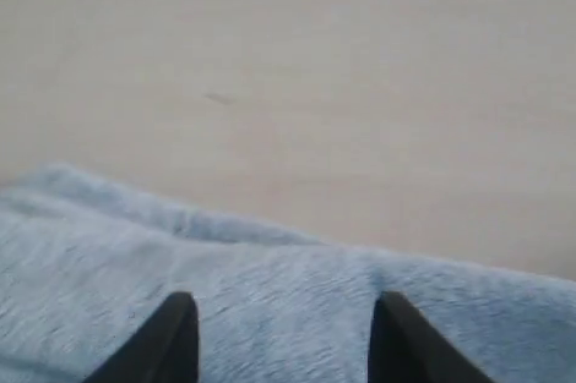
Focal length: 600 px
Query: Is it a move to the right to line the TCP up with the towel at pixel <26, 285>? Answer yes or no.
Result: No
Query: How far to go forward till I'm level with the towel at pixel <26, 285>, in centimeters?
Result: Around 11.6 cm
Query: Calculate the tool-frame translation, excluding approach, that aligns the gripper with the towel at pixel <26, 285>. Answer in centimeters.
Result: Left 10.6 cm; down 5.6 cm
